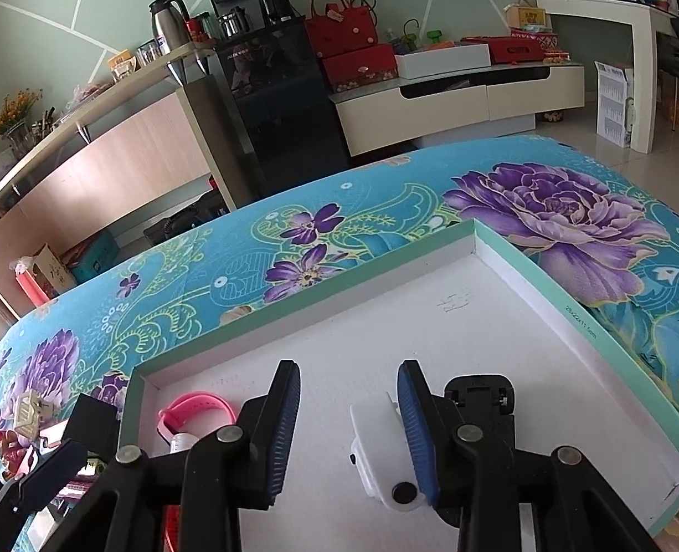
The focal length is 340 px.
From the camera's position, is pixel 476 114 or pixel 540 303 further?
pixel 476 114

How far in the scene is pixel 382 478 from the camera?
4.43 inches

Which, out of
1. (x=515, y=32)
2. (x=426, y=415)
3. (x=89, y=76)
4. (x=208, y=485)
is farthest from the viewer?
(x=515, y=32)

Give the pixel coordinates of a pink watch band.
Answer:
(195, 409)

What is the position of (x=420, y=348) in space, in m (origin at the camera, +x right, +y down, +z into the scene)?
(0.050, 0.045, 0.204)

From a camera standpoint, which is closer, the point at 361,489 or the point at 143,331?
the point at 361,489

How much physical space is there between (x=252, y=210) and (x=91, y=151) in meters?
1.32

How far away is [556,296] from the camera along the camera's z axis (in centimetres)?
17.2

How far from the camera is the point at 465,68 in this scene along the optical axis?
3.843 ft

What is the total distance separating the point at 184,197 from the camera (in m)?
1.54

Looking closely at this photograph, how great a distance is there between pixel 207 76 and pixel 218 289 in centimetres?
118.9

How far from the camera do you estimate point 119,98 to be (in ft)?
3.08

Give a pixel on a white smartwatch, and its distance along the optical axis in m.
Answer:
(375, 451), 0.119 m

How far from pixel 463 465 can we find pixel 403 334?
0.15m

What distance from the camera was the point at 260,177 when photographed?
4.815 feet

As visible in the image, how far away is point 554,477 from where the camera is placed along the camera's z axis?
55 millimetres

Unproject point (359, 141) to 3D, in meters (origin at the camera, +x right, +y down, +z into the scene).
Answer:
(0.077, -0.528, 1.255)

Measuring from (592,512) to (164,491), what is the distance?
0.321 feet

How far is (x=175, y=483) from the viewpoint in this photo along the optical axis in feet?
0.21
